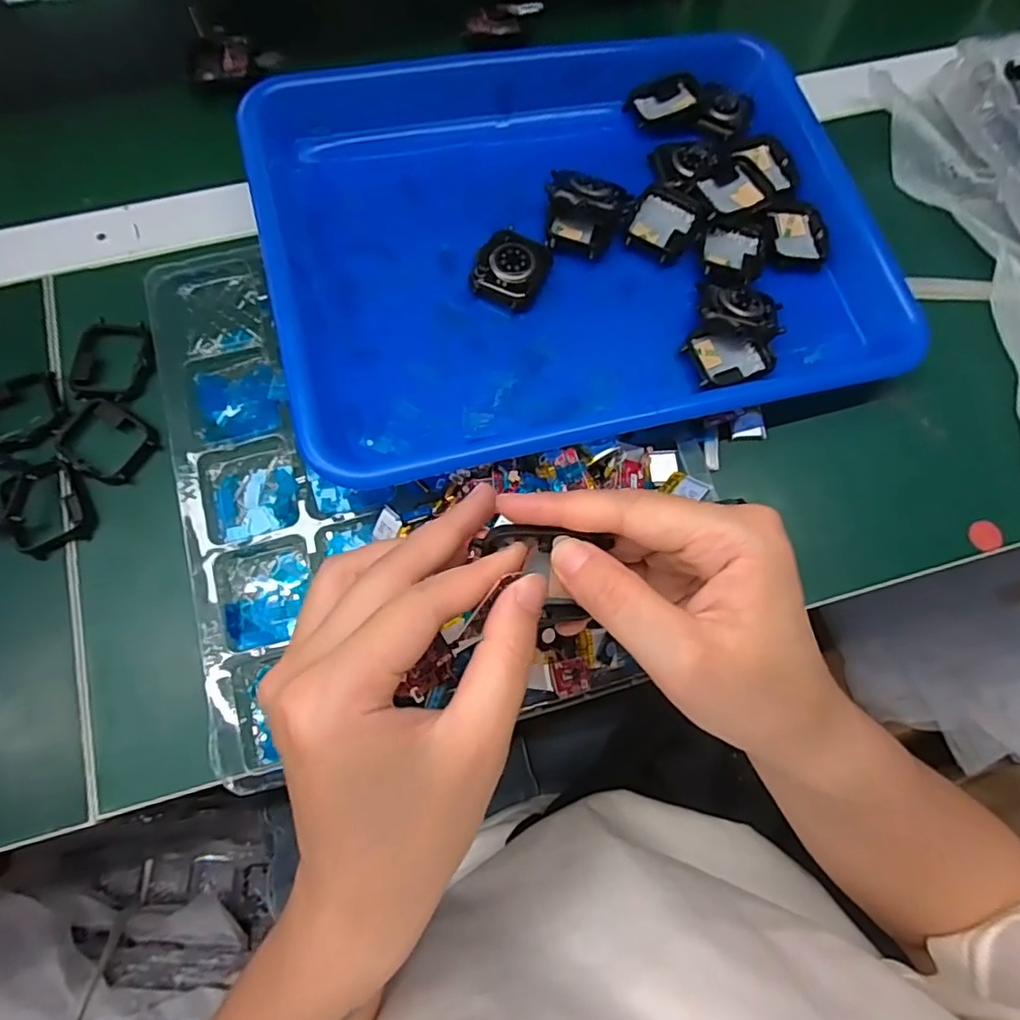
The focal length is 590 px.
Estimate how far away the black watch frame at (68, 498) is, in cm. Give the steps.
Edge pixels: (47, 461), (47, 559)
Actual size ≈ 4.8 cm
Size in pixels = 559 − 461 = 98 px
Distance = focal length × actual size ÷ size in pixels = 590 × 4.8 ÷ 98 = 28.9 cm
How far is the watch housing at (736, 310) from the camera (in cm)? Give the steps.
Edge pixels: (698, 303), (778, 314)
Actual size ≈ 4.3 cm
Size in pixels = √((778 − 698)² + (314 − 303)²) = 81 px
Distance = focal length × actual size ÷ size in pixels = 590 × 4.3 ÷ 81 = 31.3 cm
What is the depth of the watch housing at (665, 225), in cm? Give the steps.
Edge pixels: (685, 194), (650, 256)
Actual size ≈ 4.0 cm
Size in pixels = √((685 − 650)² + (256 − 194)²) = 71 px
Distance = focal length × actual size ÷ size in pixels = 590 × 4.0 ÷ 71 = 33.2 cm
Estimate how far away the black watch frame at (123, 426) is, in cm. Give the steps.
Edge pixels: (71, 413), (141, 470)
Actual size ≈ 4.6 cm
Size in pixels = √((141 − 71)² + (470 − 413)²) = 90 px
Distance = focal length × actual size ÷ size in pixels = 590 × 4.6 ÷ 90 = 30.2 cm
